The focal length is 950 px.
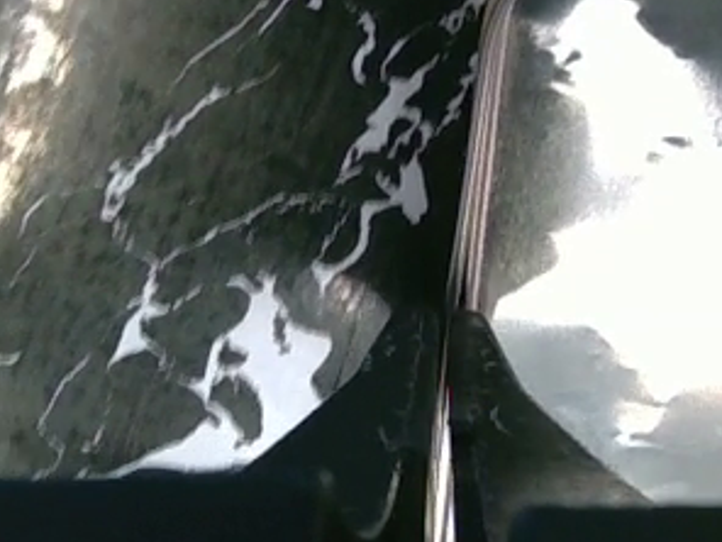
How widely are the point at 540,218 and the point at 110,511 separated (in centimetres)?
11.6

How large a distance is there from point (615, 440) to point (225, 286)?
0.240ft

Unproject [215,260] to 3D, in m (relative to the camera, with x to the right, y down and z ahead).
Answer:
(-0.022, -0.002, 0.150)

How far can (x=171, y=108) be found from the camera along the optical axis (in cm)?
13.7

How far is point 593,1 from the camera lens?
127 mm

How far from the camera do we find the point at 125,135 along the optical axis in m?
0.14

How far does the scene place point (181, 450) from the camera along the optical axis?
0.559 feet

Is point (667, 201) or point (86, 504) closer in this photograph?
point (86, 504)

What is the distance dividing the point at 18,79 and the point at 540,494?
0.09 metres

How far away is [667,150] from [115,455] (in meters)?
0.10

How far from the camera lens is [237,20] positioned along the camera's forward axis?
13.0 cm

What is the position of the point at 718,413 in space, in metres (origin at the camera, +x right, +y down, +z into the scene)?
(0.063, 0.025, 0.164)

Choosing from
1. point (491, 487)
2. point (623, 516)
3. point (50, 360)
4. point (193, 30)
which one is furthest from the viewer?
point (50, 360)

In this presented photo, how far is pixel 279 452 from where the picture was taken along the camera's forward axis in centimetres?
9.3

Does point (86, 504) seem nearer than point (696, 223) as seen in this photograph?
Yes

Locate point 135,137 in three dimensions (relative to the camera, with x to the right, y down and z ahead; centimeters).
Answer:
(-3.2, -1.9, 13.9)

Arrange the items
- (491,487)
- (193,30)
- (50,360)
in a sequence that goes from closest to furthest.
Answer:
(491,487) → (193,30) → (50,360)

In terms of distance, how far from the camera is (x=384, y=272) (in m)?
0.15

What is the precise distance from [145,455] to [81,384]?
0.058ft

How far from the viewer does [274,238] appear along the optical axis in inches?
5.82

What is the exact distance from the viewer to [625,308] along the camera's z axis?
153 mm

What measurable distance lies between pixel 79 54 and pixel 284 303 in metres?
0.05

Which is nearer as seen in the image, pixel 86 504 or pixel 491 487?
pixel 86 504
